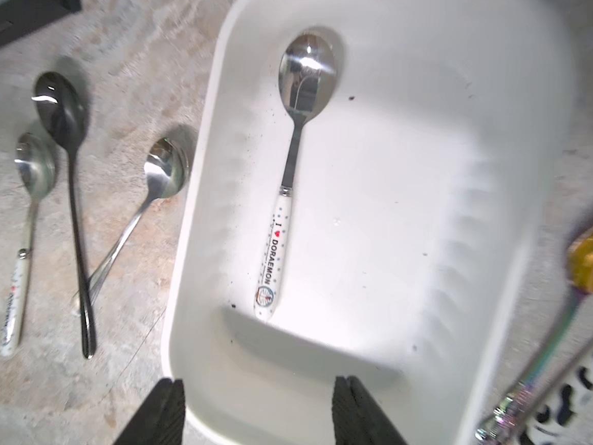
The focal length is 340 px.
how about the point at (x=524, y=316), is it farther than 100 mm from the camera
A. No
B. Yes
B. Yes
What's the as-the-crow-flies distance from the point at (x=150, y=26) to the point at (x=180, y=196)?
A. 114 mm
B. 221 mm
A. 114 mm
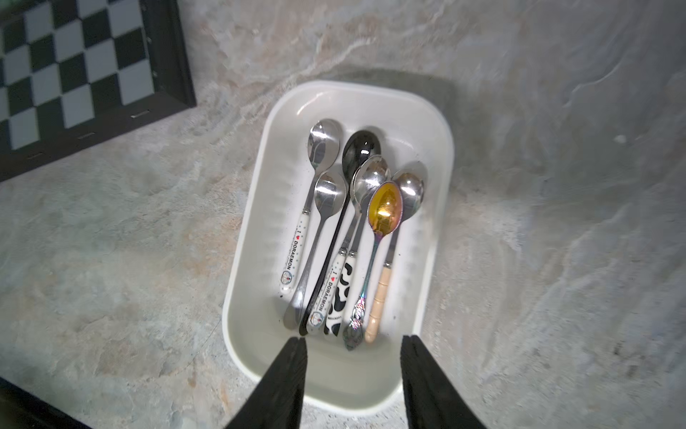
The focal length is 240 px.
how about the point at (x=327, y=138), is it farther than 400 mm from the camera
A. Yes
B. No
B. No
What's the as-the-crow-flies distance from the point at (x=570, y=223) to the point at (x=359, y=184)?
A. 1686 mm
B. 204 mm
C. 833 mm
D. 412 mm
B. 204 mm
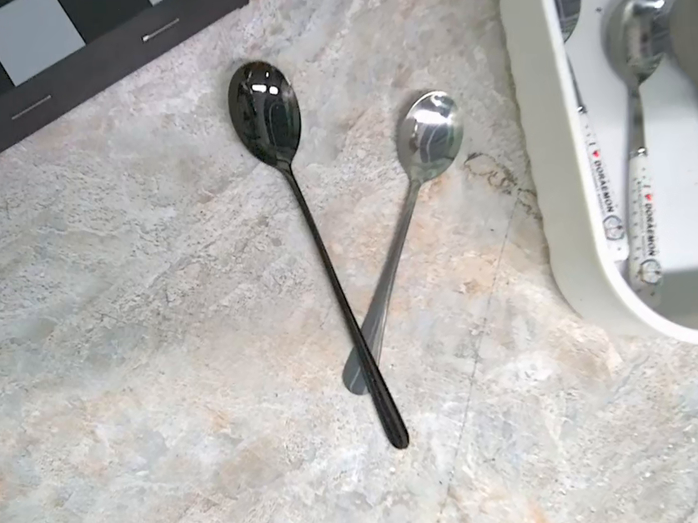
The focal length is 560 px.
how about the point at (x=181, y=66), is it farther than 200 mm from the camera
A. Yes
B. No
A. Yes
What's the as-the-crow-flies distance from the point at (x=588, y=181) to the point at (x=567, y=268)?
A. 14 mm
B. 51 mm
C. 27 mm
B. 51 mm
